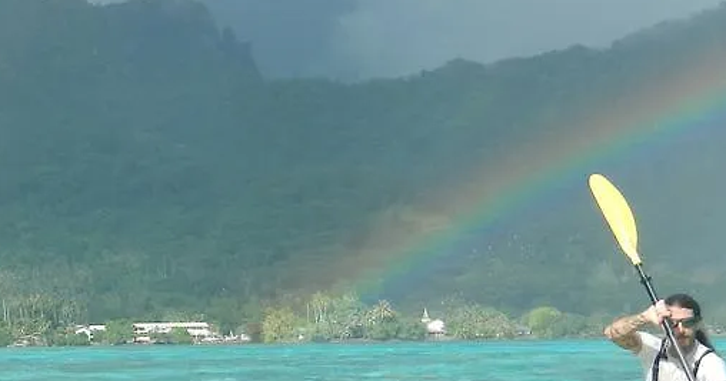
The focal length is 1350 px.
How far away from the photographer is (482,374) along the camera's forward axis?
56619mm

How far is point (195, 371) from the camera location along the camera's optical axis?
65286mm

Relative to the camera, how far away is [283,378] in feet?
180

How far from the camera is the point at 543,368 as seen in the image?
62857 mm

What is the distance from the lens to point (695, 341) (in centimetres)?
1414

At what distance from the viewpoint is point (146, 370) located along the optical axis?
228 feet

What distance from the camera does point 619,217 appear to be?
1824 centimetres

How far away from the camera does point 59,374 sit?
65066 millimetres

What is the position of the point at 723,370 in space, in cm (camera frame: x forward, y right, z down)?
(1375, 362, 181)

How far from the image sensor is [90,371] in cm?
6893
